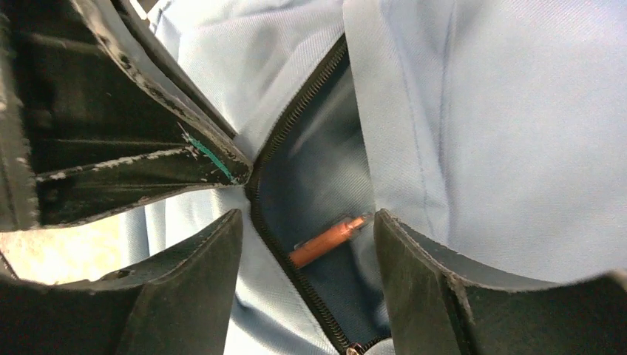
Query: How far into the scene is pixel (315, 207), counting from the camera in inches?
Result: Approximately 7.3in
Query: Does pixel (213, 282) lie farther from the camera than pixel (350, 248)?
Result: Nope
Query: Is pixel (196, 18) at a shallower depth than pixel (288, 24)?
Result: Nope
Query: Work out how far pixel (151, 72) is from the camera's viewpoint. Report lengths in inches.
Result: Approximately 3.7in
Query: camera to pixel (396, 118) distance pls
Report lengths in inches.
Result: Approximately 5.5in
